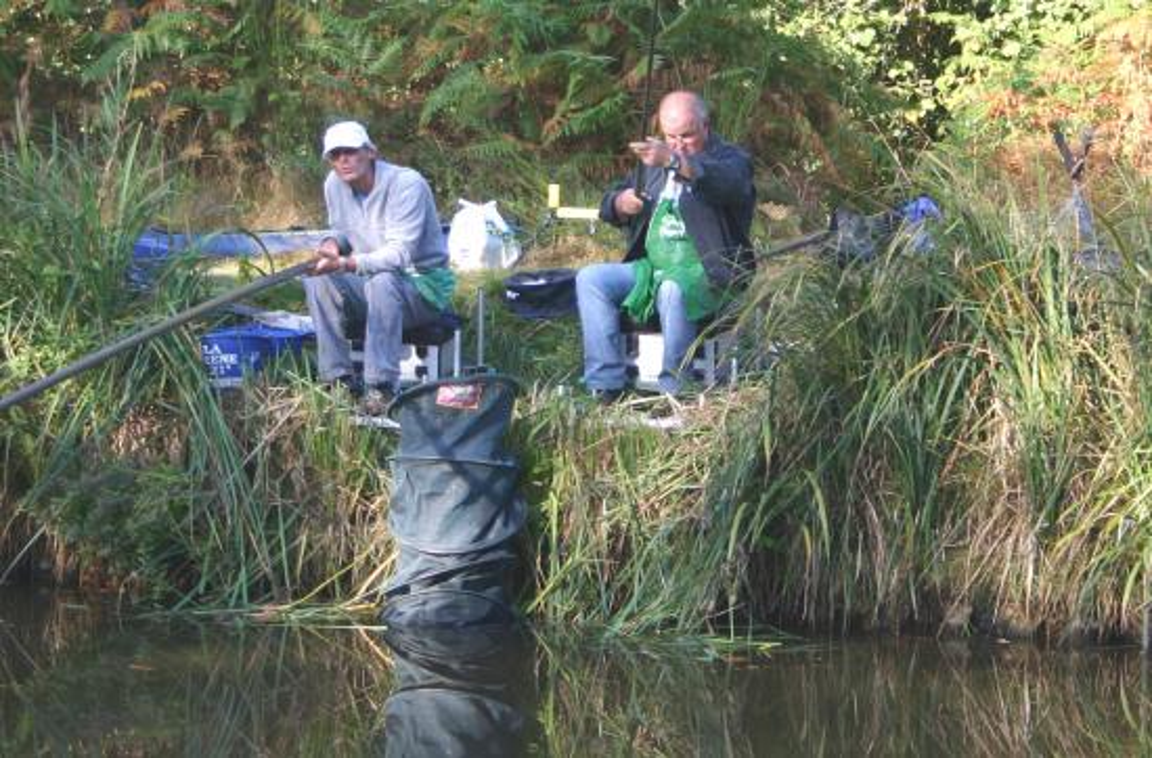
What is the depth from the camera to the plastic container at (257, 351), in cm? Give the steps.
Edge pixels: (205, 368), (313, 332)
Actual size parallel to the image plane ≈ 40.4 cm
Size in pixels = sqrt((313 - 205)^2 + (368 - 332)^2) = 114 px
Focal length ≈ 4370 px
Depth = focal length * actual size / size in pixels = 4370 * 40.4 / 114 = 1548.7 cm
